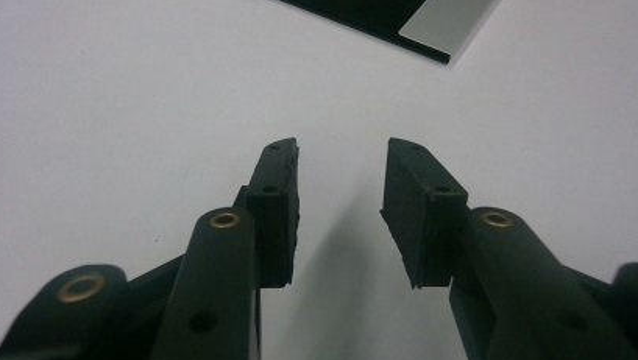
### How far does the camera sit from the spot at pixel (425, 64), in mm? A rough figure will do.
166 mm

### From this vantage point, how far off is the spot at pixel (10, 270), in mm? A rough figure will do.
129 mm

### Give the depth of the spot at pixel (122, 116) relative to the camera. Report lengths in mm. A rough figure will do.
165 mm

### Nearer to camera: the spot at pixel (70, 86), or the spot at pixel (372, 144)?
the spot at pixel (372, 144)

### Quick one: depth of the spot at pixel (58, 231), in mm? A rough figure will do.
136 mm

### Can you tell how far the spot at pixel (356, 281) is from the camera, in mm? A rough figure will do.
117 mm

